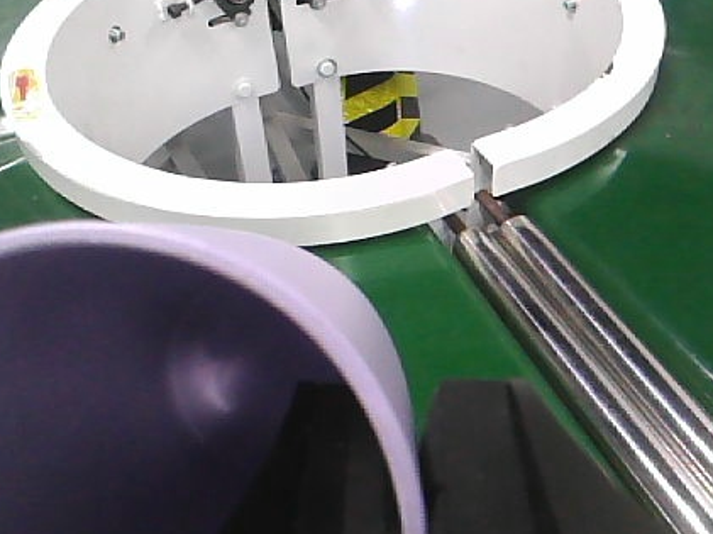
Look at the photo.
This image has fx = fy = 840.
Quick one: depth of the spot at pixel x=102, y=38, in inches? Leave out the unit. 35.9
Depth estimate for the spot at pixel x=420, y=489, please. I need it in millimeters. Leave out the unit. 94
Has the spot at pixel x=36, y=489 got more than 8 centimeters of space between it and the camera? yes
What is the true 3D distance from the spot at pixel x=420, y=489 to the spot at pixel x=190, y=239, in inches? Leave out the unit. 1.5
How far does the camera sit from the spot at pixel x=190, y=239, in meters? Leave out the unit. 0.099
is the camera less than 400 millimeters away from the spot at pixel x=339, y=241 no
